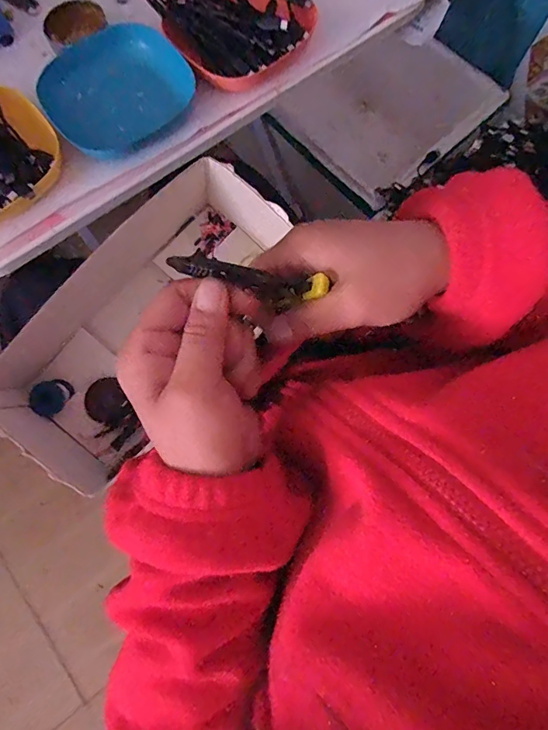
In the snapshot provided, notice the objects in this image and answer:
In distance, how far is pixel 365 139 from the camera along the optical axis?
100.7cm

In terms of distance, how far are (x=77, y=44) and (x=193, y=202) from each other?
0.691 ft

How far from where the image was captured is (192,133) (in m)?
0.450

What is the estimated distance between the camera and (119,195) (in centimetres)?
44.6

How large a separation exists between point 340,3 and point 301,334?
438 millimetres

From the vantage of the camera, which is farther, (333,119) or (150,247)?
(333,119)

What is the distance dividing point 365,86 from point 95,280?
2.729 feet

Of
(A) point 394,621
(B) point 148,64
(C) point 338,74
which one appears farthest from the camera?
(C) point 338,74

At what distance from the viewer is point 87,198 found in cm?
43.2

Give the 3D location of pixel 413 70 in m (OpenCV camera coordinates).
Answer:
(0.276, -0.585, 0.887)

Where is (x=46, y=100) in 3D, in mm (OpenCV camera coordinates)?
(-226, -263, 441)

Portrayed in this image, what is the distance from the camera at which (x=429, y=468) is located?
0.650 feet

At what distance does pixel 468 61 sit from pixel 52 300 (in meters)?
0.832

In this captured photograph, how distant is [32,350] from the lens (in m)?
0.398

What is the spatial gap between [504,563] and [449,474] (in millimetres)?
37

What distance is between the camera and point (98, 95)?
1.457 ft

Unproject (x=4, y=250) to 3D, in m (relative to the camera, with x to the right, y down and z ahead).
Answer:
(-0.251, -0.107, 0.414)

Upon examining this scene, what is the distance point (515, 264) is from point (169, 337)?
0.580ft

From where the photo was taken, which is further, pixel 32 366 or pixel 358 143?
pixel 358 143

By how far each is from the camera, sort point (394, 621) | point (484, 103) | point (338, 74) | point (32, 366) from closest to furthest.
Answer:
point (394, 621), point (32, 366), point (484, 103), point (338, 74)

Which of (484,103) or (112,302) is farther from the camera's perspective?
(484,103)

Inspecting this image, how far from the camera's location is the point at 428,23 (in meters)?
0.532

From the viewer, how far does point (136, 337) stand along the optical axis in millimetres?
215
